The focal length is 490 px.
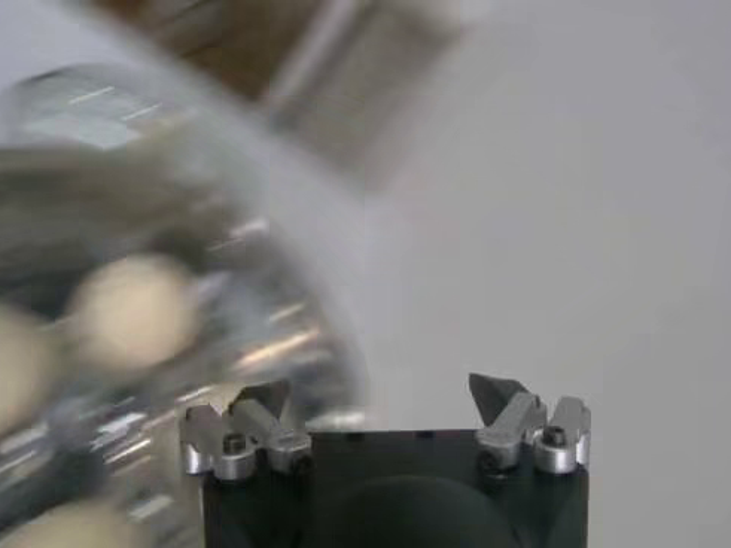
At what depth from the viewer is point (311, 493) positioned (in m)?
0.136

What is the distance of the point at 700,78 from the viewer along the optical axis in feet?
1.314

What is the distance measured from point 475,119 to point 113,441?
0.574 meters

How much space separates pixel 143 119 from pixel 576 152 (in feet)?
1.804

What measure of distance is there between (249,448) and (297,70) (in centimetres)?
99.0

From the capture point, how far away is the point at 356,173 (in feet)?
3.066

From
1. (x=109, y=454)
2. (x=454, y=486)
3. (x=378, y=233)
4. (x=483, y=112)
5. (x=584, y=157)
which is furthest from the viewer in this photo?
(x=378, y=233)

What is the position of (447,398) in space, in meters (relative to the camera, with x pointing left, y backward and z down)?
(-0.112, -0.669, 0.170)

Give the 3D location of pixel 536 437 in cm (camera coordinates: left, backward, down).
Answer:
(-5.6, -15.9, 5.3)

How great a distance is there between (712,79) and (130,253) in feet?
1.569

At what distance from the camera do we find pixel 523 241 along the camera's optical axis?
0.506m

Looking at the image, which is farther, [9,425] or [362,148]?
[362,148]

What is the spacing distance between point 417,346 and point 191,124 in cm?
46.2

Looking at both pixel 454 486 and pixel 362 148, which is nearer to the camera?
pixel 454 486

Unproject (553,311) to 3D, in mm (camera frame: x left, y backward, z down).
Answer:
(-167, -435, 34)

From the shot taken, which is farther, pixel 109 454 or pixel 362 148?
pixel 362 148

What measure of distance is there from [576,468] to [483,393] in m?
0.063

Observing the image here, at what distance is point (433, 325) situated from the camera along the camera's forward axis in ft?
2.158

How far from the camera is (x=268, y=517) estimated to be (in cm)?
12.7

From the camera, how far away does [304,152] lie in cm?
87.1

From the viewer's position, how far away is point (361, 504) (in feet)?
0.425

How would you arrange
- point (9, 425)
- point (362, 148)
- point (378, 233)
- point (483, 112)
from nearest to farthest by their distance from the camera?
point (9, 425)
point (483, 112)
point (378, 233)
point (362, 148)

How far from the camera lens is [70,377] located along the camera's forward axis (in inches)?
12.08
